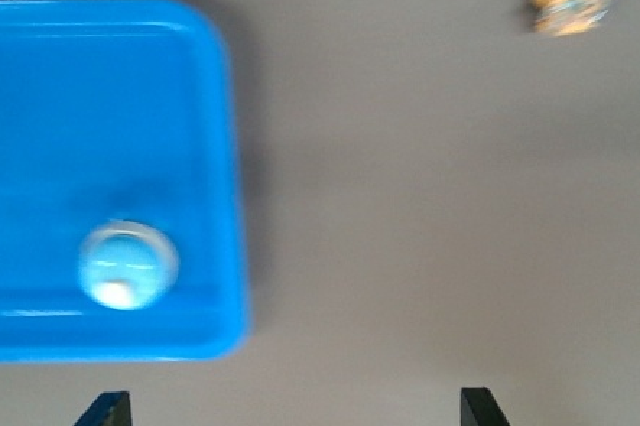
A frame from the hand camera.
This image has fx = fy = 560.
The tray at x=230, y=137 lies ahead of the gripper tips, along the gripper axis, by 22.5 cm.
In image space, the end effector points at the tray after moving up.
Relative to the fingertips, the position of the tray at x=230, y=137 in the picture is higher.
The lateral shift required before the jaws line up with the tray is 5.6 cm to the left.
